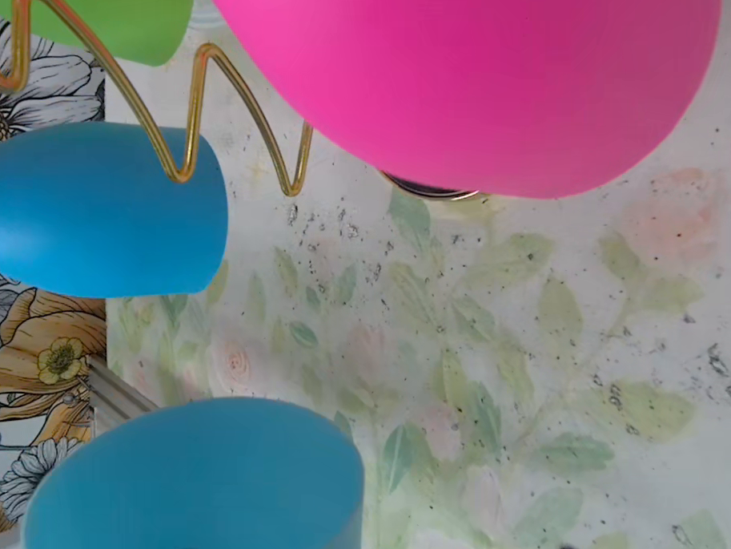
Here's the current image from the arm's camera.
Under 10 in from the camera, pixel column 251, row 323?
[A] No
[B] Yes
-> [A] No
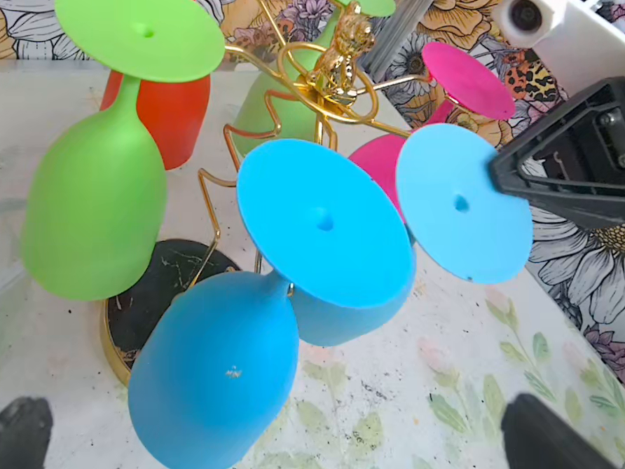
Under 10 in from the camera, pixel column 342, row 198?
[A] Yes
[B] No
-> [A] Yes
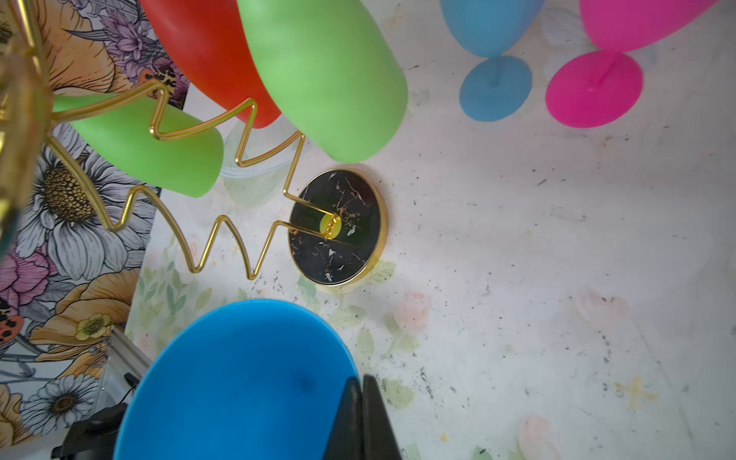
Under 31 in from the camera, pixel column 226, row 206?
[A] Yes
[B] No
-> [A] Yes
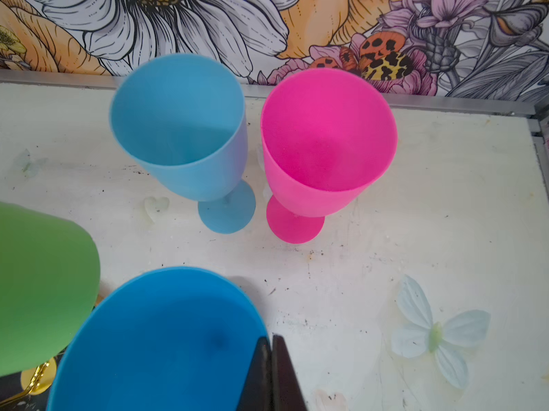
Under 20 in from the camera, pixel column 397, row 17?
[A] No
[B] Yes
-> [B] Yes
